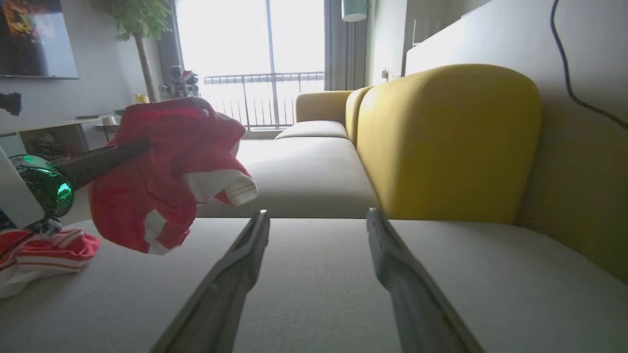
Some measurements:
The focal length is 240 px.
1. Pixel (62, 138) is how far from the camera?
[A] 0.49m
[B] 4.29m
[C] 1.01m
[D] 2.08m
[D]
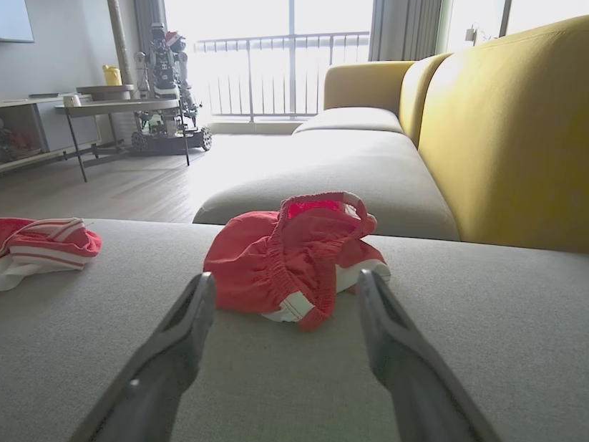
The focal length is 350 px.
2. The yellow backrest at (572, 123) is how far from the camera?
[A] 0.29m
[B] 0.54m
[B]
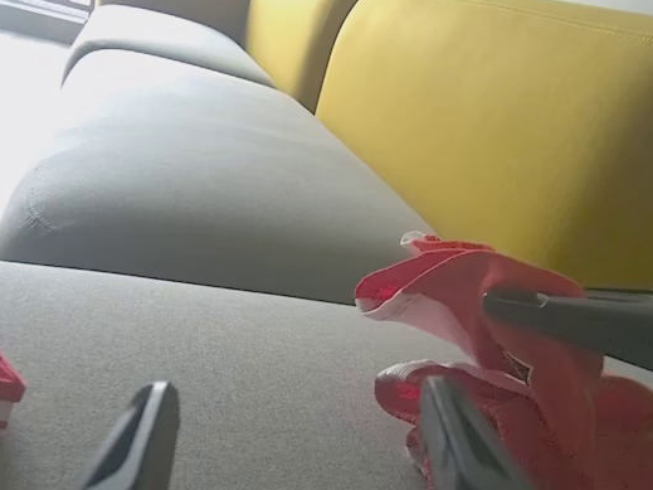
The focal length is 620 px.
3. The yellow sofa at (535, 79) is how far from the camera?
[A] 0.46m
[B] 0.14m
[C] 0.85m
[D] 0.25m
[C]
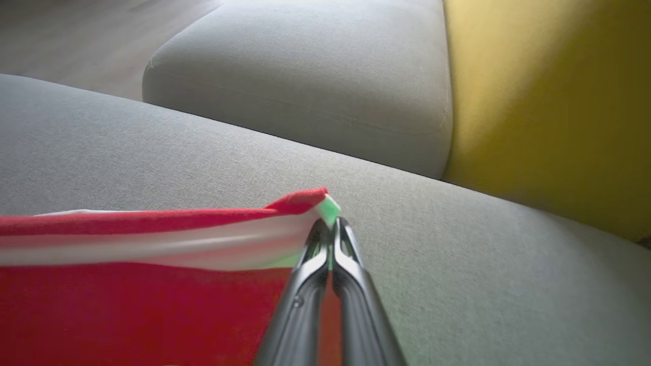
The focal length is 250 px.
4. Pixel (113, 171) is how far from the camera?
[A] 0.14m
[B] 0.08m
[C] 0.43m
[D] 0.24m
[D]
